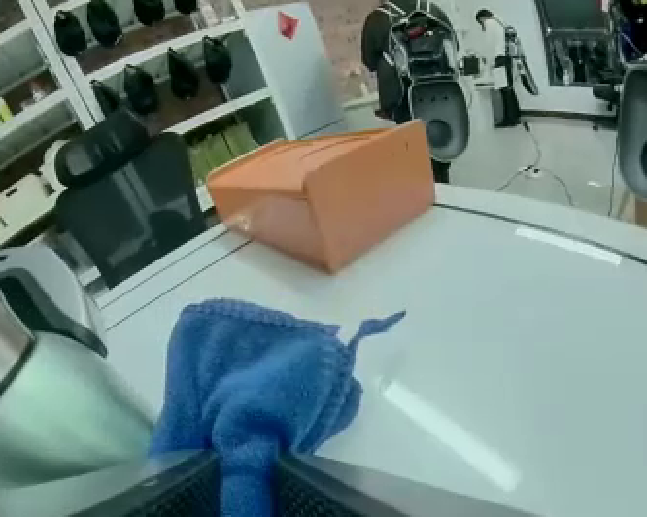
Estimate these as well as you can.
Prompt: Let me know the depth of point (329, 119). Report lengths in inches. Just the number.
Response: 80.2

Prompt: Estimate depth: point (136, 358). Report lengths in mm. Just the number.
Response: 211

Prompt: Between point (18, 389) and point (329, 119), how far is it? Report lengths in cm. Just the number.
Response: 222.8

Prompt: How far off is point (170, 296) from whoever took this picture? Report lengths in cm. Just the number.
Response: 29.2

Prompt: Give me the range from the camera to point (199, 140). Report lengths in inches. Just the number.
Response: 67.8

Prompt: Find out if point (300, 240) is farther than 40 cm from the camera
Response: No.

